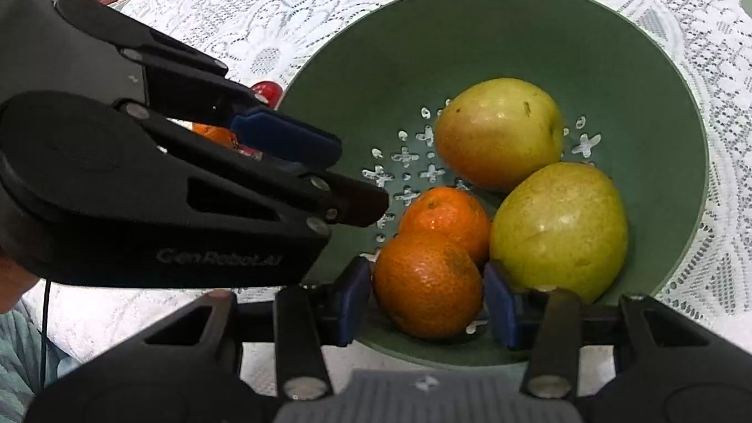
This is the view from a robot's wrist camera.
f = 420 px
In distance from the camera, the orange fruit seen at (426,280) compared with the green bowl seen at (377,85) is closer.
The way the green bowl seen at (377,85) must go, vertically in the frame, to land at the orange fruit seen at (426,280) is down.
